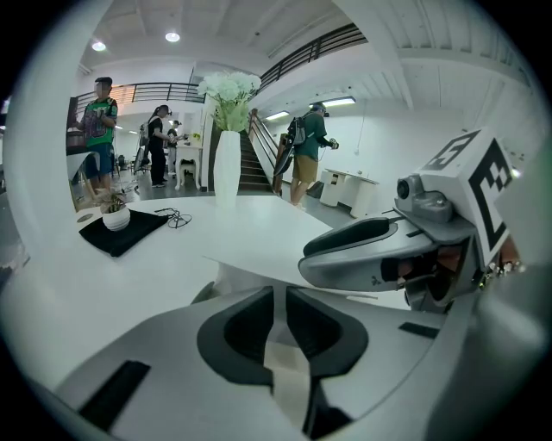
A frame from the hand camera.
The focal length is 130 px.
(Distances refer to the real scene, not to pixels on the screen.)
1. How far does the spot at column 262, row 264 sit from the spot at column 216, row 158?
That's roughly 29.6 cm.
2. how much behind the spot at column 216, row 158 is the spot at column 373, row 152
I'd say 173.1 cm.
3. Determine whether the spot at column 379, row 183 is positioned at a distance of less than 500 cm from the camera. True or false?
True
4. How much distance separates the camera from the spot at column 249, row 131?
Looks like 370.4 cm.
